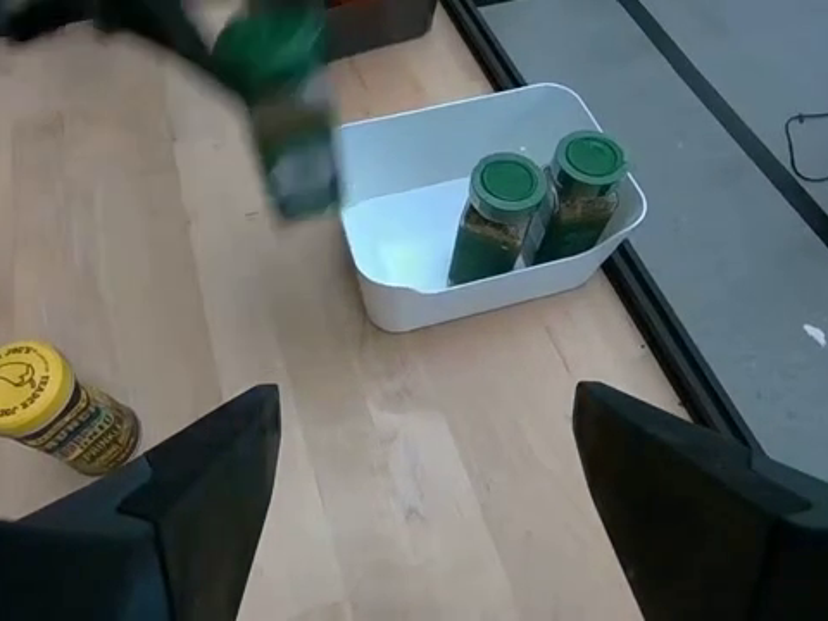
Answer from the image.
Does the straight-line distance between the gripper's fingertips and the white tray at pixel column 413, row 152 exceed 0.7 m? Yes or no?
=> no
In this photo, which way must the lid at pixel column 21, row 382 travel vertically to reach the green-lidded jar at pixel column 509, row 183: up or down?
=> up
is the green-lidded jar left or right of the lid in this picture?
=> right
If someone dragged the white tray at pixel column 413, row 152 to the lid, would that drag bring the object closer to the camera or farther from it?
=> closer
